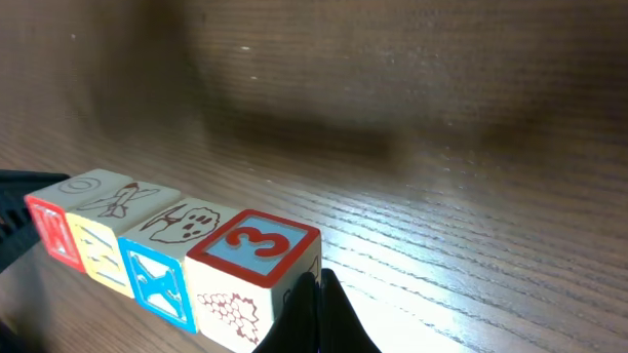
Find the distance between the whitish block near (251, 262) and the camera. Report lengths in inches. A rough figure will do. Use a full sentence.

Looking through the camera, the whitish block near (251, 262) is about 4 in away.

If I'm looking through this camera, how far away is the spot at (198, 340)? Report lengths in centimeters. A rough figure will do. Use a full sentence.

The spot at (198, 340) lies at roughly 23 cm from the camera.

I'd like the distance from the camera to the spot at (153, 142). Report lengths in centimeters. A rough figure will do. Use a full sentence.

Seen from the camera, the spot at (153, 142) lies at a depth of 23 cm.

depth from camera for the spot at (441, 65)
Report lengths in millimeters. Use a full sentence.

The range from the camera to the spot at (441, 65) is 143 mm.

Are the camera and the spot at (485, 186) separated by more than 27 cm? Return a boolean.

False

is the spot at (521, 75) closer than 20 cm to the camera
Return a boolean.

True

